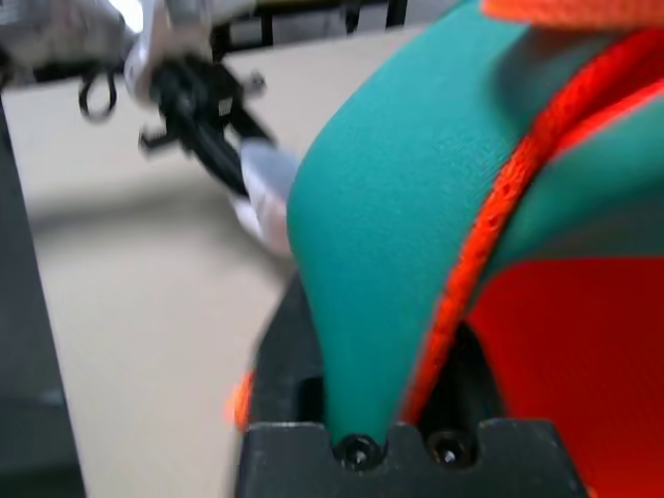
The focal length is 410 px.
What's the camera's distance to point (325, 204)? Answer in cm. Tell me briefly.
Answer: In camera coordinates, point (325, 204) has a depth of 8 cm.
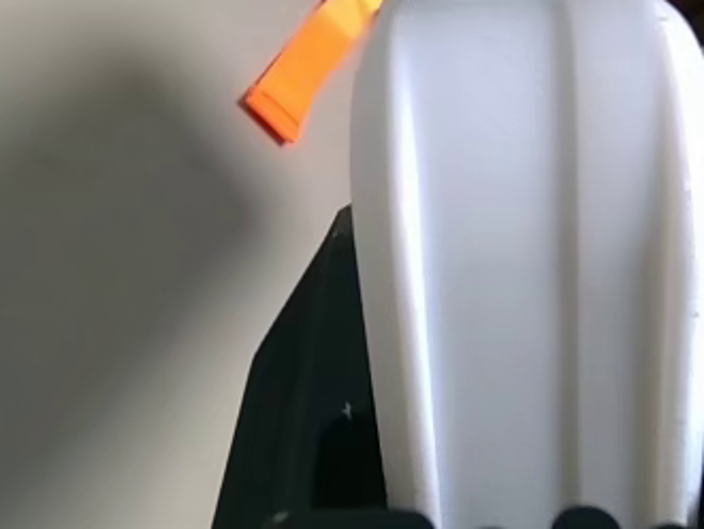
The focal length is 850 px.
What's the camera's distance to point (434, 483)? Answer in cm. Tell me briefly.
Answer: In camera coordinates, point (434, 483) has a depth of 8 cm.
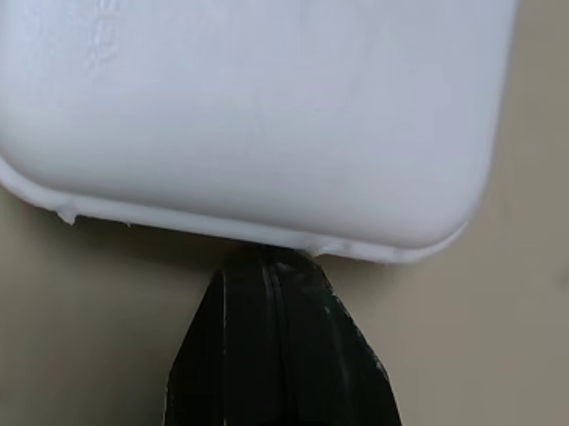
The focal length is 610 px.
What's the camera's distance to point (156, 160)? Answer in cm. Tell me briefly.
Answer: In camera coordinates, point (156, 160) has a depth of 9 cm.
